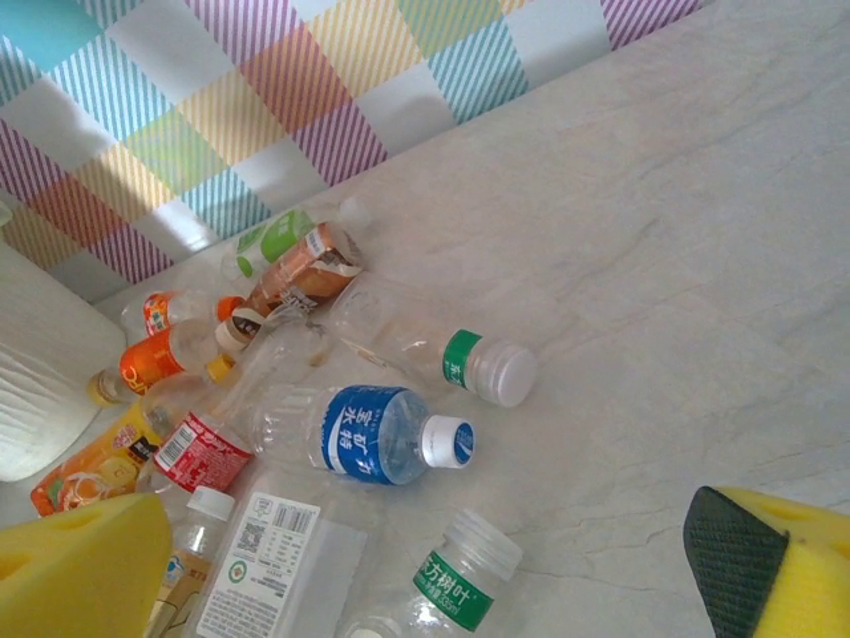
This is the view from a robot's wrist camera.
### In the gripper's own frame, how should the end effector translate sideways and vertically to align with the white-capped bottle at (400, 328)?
Go 19 mm to the left and 129 mm down.

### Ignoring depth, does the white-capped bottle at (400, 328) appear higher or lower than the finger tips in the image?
The white-capped bottle at (400, 328) is higher in the image.

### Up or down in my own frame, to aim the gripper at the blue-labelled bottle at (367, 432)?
Move down.

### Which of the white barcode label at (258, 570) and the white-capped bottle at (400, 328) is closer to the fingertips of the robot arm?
It's the white barcode label that's closer.

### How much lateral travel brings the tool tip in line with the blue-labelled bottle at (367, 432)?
34 mm to the left, approximately.

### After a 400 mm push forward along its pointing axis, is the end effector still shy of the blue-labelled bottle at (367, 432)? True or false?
False.

